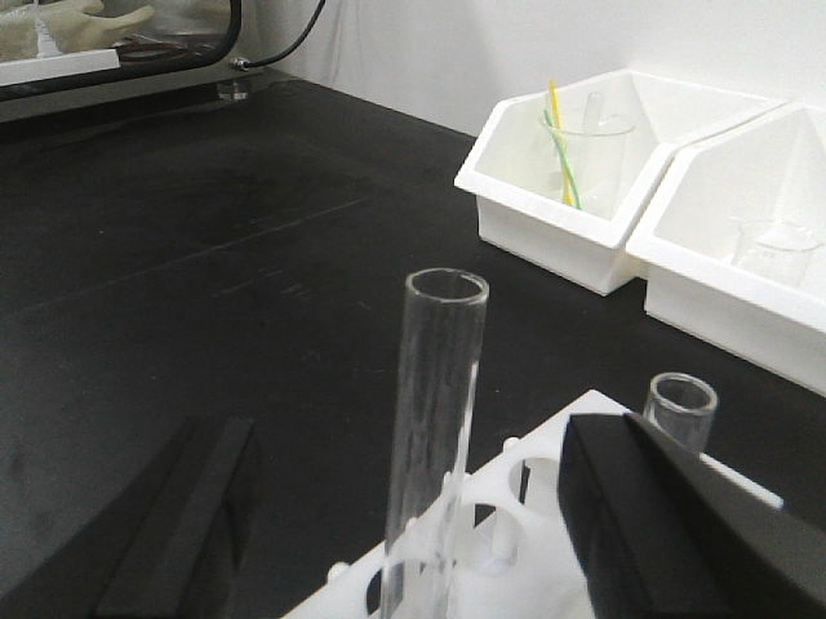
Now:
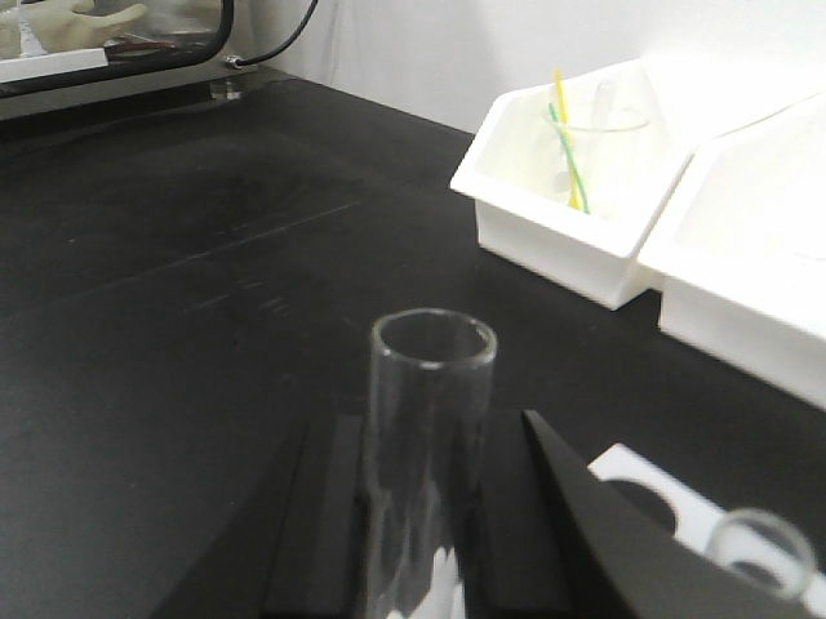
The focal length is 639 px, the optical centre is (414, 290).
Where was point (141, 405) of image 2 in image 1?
[182, 377]
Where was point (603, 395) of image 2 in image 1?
[594, 370]
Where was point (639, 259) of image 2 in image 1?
[626, 250]
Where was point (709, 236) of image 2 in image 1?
[688, 229]
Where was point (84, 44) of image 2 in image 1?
[95, 45]
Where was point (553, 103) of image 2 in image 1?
[547, 109]
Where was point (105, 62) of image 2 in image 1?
[117, 63]
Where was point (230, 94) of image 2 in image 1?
[237, 95]
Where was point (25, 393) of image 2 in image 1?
[76, 367]
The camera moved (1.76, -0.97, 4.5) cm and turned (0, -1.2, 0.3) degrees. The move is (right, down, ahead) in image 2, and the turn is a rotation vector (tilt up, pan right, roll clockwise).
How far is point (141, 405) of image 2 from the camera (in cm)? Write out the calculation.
Match in image 1: (182, 377)
Lens distortion: small
With the camera's turn undone = (182, 377) rotated by (0, 1.2, -0.3) degrees = (197, 378)
Disparity in x = 197 − 141 = 56 px
Pixels from centre = 197 − 414 = -217 px
Depth = (focal length × move right − pixels from centre × move ahead) / disparity = (639 × 1.76 − (-217) × 4.5) / 56 = (1124.64 − (-976.5)) / 56 = 2101.14 / 56 = 37.5 cm
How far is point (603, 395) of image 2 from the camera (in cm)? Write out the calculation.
Match in image 1: (594, 370)
Lens distortion: small
With the camera's turn undone = (594, 370) rotated by (0, 1.2, -0.3) degrees = (609, 370)
Disparity in y = 370 − 395 = -25 px
Pixels from centre = 370 − 290 = 80 px
Depth = (focal length × move down − pixels from centre × move ahead) / disparity = (639 × (-0.97) − 80 × 4.5) / (-25) = (-619.83 − 360) / (-25) = -979.83 / (-25) = 39.2 cm
